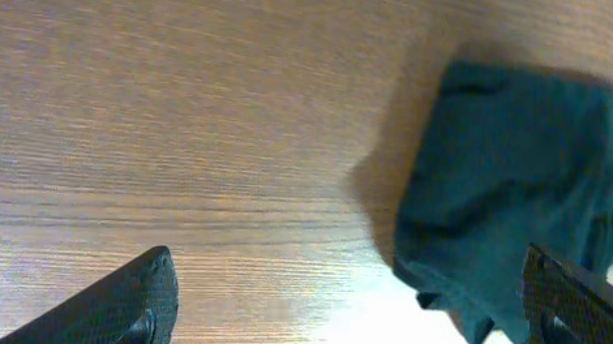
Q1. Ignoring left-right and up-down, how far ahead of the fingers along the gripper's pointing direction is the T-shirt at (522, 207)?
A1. 16 cm more.

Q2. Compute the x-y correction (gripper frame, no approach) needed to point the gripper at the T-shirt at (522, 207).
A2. Go 12 cm right and 11 cm down.

